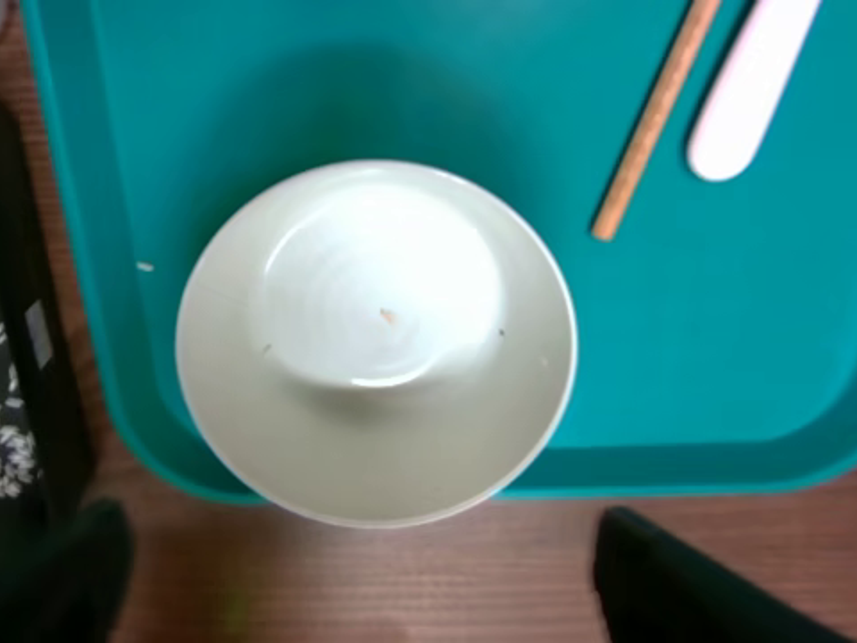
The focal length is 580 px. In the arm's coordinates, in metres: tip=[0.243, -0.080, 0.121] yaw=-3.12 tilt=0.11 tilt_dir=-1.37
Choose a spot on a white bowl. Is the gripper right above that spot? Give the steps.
White bowl: pixel (375, 329)
Spot straight below the gripper: (369, 299)
Offset right in the image ≈ 0.003 m
Offset up in the image ≈ -0.012 m
Image right, in the arm's axes = (cos(yaw), sin(yaw)) = (cos(-3.12), sin(-3.12)) = (-1.000, -0.022)
Image up, in the arm's axes = (-sin(yaw), cos(yaw)) = (0.022, -1.000)
Move = offset right × image right + offset up × image up = 0.003 × (-1.000, -0.022) + (-0.012) × (0.022, -1.000) = (-0.003, 0.012) m
Goal = tip + move = (0.243, -0.080) + (-0.003, 0.012) = (0.240, -0.068) m
Distance to move = √((-0.003)² + 0.012²) = 0.012 m
Lined up (within 0.02 m)? 0.012 < 0.02, so yes
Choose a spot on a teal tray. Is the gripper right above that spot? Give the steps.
Teal tray: pixel (752, 295)
Spot straight below the gripper: (369, 299)
Offset right in the image ≈ 0.140 m
Offset up in the image ≈ 0.004 m
Image right, in the arm's axes = (cos(yaw), sin(yaw)) = (cos(-3.12), sin(-3.12)) = (-1.000, -0.022)
Image up, in the arm's axes = (-sin(yaw), cos(yaw)) = (0.022, -1.000)
Move = offset right × image right + offset up × image up = 0.140 × (-1.000, -0.022) + 0.004 × (0.022, -1.000) = (-0.140, -0.007) m
Goal = tip + move = (0.243, -0.080) + (-0.140, -0.007) = (0.103, -0.087) m
Distance to move = √((-0.140)² + (-0.007)²) = 0.140 m
Lined up (within 0.02 m)? 0.140 ≥ 0.02, so no
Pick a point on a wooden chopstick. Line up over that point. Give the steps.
Wooden chopstick: pixel (681, 54)
Spot straight below the gripper: (369, 299)
Offset right in the image ≈ 0.096 m
Offset up in the image ≈ 0.083 m
Image right, in the arm's axes = (cos(yaw), sin(yaw)) = (cos(-3.12), sin(-3.12)) = (-1.000, -0.022)
Image up, in the arm's axes = (-sin(yaw), cos(yaw)) = (0.022, -1.000)
Move = offset right × image right + offset up × image up = 0.096 × (-1.000, -0.022) + 0.083 × (0.022, -1.000) = (-0.094, -0.085) m
Goal = tip + move = (0.243, -0.080) + (-0.094, -0.085) = (0.149, -0.165) m
Distance to move = √((-0.094)² + (-0.085)²) = 0.127 m
Lined up already (within 0.02 m)? 0.127 ≥ 0.02, so no
